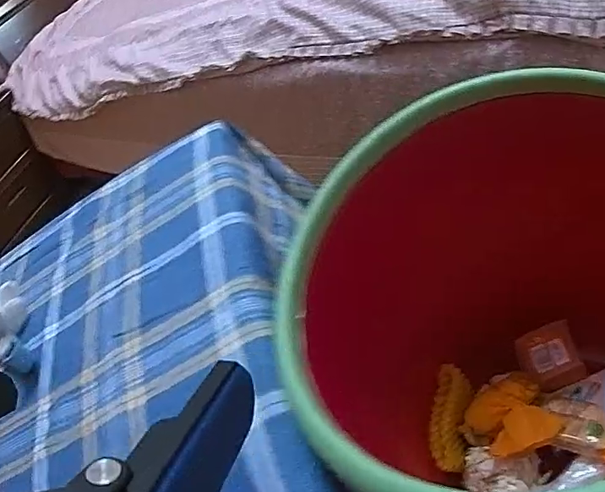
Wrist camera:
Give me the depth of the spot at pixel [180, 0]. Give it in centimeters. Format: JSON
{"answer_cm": 136.0}
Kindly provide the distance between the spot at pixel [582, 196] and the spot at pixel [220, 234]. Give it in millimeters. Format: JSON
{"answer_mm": 230}
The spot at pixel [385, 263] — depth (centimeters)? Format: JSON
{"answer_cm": 30.7}
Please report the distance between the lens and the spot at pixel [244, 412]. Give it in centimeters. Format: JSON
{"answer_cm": 11.6}
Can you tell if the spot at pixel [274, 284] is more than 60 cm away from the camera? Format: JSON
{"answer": false}
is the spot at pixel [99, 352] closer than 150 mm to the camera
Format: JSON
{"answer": false}
